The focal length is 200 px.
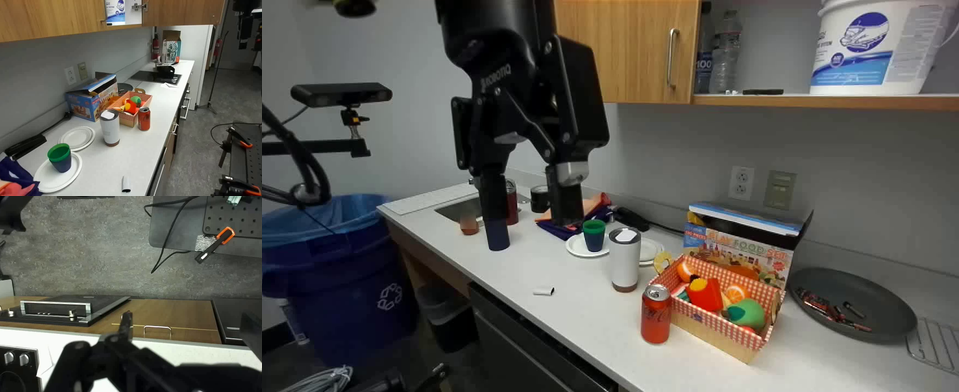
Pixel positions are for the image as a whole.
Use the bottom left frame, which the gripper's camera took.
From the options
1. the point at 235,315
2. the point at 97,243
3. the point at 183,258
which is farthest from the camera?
the point at 97,243

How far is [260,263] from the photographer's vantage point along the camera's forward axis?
1.304 meters

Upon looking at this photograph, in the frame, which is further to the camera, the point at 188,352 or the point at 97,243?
the point at 97,243

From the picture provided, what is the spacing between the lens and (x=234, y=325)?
767mm

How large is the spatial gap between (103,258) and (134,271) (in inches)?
11.43

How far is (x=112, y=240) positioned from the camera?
163.0cm

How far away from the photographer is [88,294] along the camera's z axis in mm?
1790

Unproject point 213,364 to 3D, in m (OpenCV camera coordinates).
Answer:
(0.254, 0.219, 0.601)

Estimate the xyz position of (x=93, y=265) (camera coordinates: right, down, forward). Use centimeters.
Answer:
(-31.7, -24.4, 172.8)

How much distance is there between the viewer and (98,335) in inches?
28.77

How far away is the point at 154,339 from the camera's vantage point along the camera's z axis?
2.219 feet

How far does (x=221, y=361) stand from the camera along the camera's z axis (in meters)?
0.591

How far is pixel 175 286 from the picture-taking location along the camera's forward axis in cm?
151.0

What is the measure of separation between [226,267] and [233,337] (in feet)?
2.802

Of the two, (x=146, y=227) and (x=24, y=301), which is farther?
(x=146, y=227)

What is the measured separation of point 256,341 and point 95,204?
1721 mm

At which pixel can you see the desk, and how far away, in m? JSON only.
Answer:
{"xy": [202, 354], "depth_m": 0.609}
